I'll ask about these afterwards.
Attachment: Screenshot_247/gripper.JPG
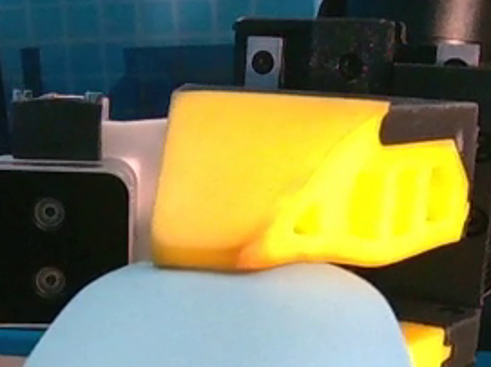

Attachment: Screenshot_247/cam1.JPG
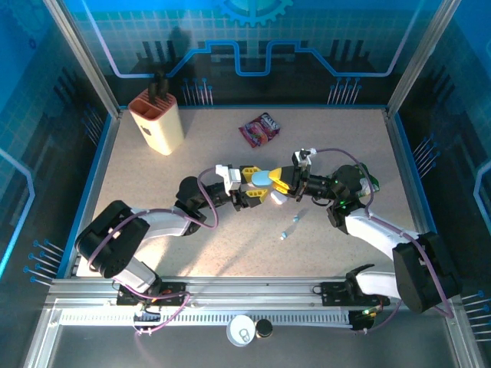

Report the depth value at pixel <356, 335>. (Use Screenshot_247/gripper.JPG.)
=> ~2.9 inches
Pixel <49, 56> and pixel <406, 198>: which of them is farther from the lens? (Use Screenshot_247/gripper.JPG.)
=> pixel <49, 56>
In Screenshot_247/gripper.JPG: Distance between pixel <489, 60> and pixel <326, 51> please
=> ~3.4 inches
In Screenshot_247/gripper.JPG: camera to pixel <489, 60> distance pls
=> ~8.8 inches
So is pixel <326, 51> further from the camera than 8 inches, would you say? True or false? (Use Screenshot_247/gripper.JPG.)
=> false
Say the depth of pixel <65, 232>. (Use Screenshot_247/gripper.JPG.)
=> ~6.8 inches
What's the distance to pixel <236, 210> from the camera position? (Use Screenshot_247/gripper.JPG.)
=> ~3.6 inches
